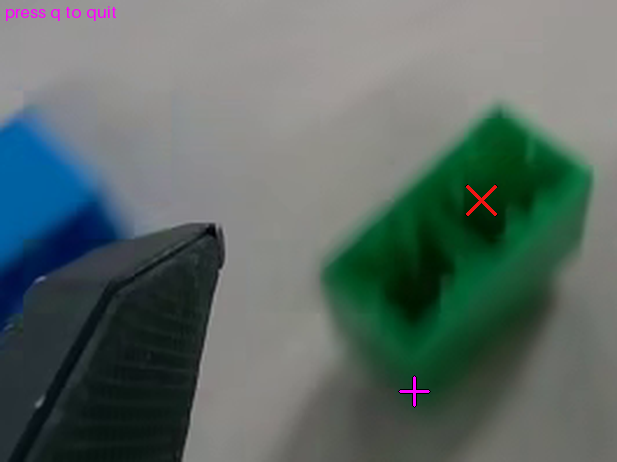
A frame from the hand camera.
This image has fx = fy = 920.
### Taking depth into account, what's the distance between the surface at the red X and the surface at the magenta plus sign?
27 mm

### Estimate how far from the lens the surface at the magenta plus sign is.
120 mm

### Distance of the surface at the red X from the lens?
122 mm

